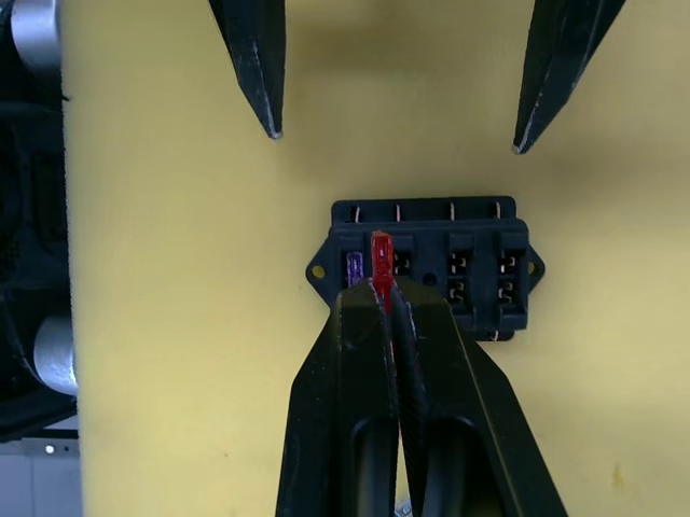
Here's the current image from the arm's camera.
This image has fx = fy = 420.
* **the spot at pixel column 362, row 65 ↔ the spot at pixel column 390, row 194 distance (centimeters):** 4.5
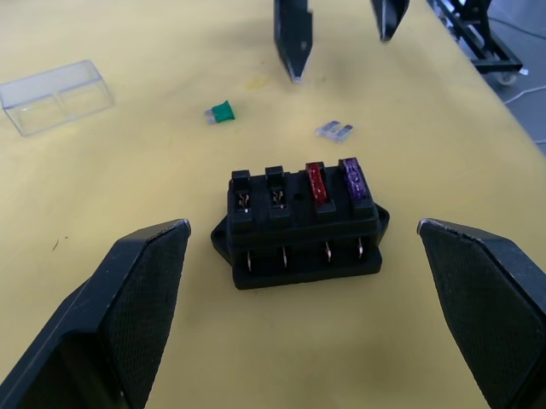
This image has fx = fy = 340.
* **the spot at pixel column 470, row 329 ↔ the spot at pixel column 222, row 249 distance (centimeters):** 10.0
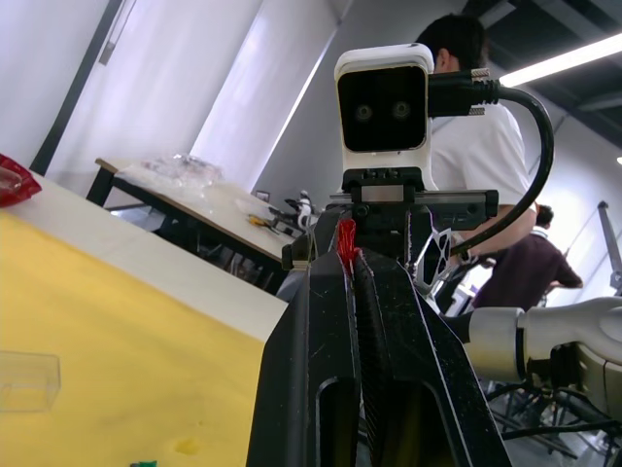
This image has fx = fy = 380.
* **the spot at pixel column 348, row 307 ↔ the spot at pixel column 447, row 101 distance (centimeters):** 14.5
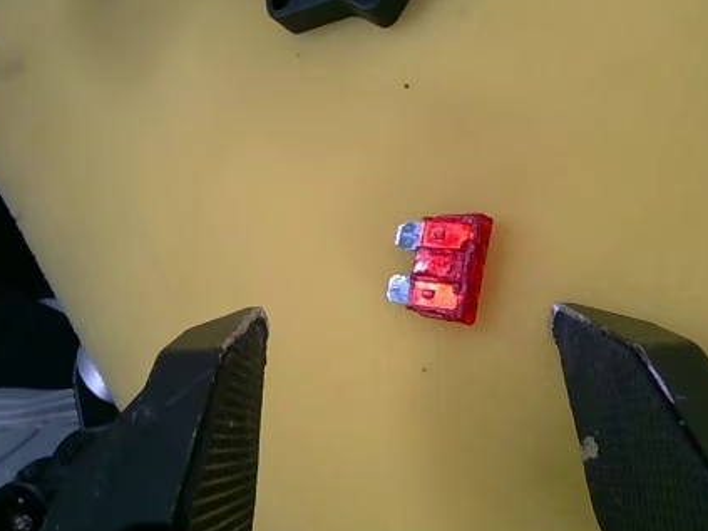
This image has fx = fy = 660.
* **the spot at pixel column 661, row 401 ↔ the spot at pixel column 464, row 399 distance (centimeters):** 4.2
